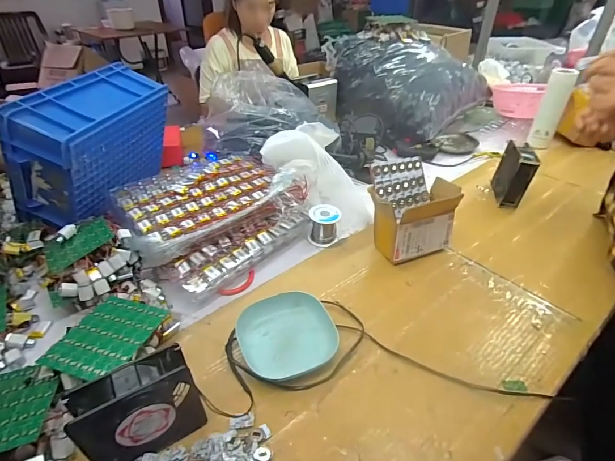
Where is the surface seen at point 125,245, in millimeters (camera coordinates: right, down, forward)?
(-309, 26, 611)

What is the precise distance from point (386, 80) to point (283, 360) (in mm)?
976

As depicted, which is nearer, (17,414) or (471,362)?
(17,414)

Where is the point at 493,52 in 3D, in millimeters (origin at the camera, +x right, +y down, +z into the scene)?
(1179, -1132, 2367)

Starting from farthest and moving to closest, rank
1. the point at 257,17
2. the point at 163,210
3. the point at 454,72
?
the point at 257,17
the point at 454,72
the point at 163,210

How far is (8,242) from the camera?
656mm

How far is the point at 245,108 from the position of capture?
1.025 meters

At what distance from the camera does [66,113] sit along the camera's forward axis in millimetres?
662

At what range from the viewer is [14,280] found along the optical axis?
2.082ft

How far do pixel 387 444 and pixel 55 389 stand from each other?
40.3cm

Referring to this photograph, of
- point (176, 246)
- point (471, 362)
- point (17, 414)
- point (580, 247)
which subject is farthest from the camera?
point (580, 247)

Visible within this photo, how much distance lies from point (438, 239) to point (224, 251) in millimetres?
404

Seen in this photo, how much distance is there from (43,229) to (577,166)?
1322 mm

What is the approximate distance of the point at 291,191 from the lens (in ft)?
2.409

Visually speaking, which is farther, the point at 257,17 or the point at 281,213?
the point at 257,17

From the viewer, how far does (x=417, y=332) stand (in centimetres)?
57.3

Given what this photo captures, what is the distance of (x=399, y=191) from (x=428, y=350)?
0.307 metres

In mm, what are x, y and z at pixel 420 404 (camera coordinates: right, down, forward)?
(144, 221, 463)

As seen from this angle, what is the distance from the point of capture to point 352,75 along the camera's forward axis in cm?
125.4

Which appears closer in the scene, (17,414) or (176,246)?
(17,414)

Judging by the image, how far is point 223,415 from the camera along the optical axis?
0.435 m

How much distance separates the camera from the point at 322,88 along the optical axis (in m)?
1.271

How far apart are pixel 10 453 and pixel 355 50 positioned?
1314mm
